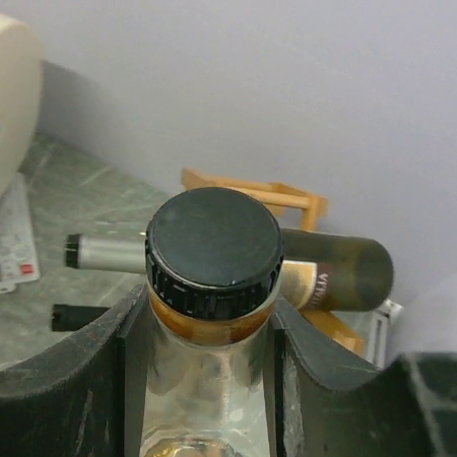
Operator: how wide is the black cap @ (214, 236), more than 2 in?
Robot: nope
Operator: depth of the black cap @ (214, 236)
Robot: The depth is 9.5 cm.
